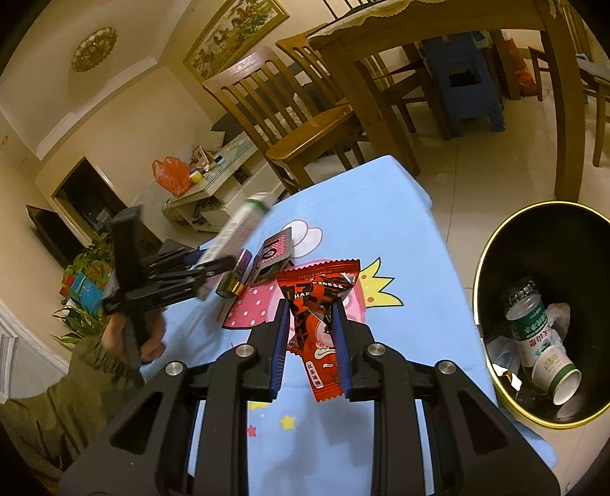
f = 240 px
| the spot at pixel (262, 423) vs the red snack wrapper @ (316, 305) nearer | red snack wrapper @ (316, 305) |
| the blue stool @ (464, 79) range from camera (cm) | 81.6 |
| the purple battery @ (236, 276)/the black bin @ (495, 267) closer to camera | black bin |
